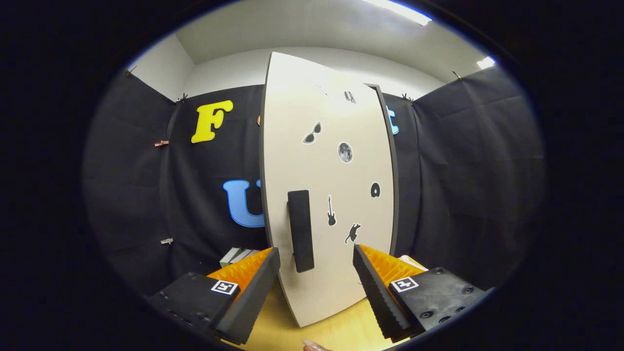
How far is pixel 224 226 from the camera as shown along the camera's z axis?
74.5cm

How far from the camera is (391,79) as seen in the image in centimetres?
96.8

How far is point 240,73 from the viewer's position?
0.793m

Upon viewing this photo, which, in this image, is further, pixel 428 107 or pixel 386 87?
pixel 386 87

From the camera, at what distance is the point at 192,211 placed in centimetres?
69.7

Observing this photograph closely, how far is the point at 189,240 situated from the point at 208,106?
94.9 centimetres

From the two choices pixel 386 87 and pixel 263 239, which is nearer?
pixel 263 239

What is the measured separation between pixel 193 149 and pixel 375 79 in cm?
141.2

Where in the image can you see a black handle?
(301, 230)

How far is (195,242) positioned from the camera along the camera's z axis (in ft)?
2.246

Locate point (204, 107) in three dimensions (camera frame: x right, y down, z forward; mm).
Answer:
(-706, -543, 722)

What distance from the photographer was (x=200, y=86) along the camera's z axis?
2.433 ft

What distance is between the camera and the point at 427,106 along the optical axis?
2.743 ft

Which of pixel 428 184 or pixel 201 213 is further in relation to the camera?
pixel 428 184

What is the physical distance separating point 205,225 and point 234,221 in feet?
0.639

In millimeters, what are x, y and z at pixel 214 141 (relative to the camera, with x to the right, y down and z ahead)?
(-569, -260, 741)

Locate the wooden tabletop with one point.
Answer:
(341,331)

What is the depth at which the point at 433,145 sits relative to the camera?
0.866 m

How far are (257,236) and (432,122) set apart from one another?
55.39 inches
